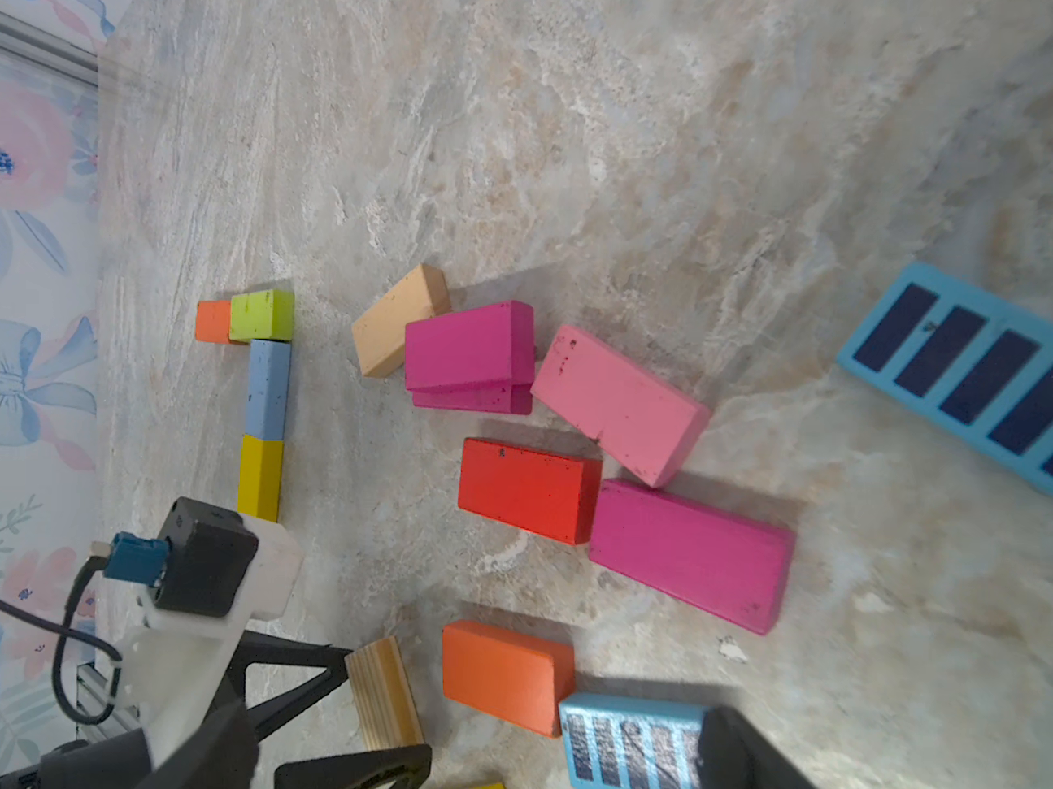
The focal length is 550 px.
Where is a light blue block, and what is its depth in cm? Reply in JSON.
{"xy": [267, 353], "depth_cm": 35.7}
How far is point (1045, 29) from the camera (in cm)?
13.6
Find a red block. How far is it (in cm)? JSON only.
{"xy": [528, 489], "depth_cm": 21.8}
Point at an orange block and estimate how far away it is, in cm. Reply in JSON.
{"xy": [506, 672], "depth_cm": 22.4}
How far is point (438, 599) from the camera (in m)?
0.272
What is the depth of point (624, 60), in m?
0.210
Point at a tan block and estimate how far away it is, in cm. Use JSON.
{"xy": [419, 299], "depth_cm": 26.3}
